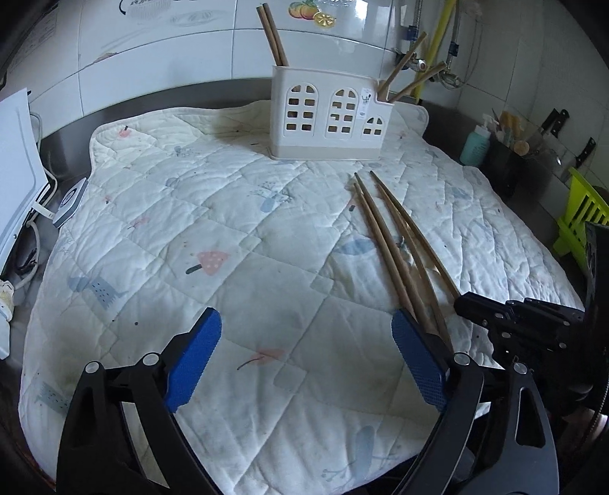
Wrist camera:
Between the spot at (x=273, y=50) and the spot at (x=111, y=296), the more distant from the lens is the spot at (x=273, y=50).
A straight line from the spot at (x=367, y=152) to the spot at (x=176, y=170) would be 0.303 metres long.
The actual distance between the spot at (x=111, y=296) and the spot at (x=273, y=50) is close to 0.322 metres.
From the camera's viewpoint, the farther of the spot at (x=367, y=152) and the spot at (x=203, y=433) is the spot at (x=367, y=152).
